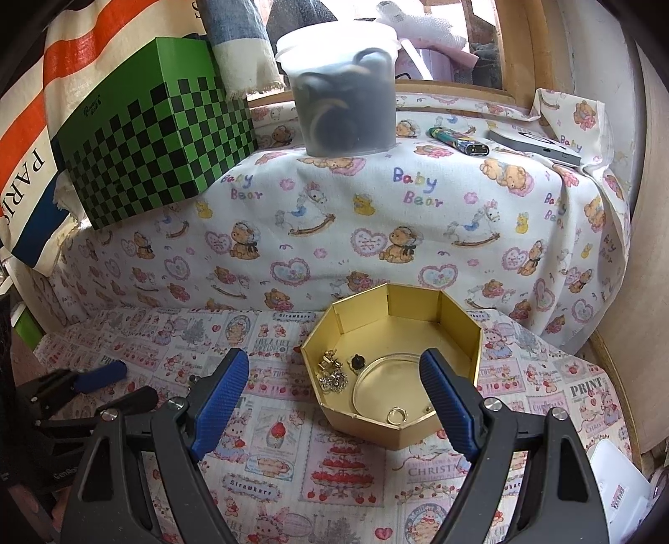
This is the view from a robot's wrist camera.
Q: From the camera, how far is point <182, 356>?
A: ~22.4 cm.
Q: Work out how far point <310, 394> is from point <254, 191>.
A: ~16.2 cm.
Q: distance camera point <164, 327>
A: ~25.6 cm.
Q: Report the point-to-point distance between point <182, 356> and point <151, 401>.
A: ~9.1 cm.
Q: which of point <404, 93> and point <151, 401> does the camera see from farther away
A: Point <404, 93>.
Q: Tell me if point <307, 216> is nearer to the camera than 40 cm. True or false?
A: True.
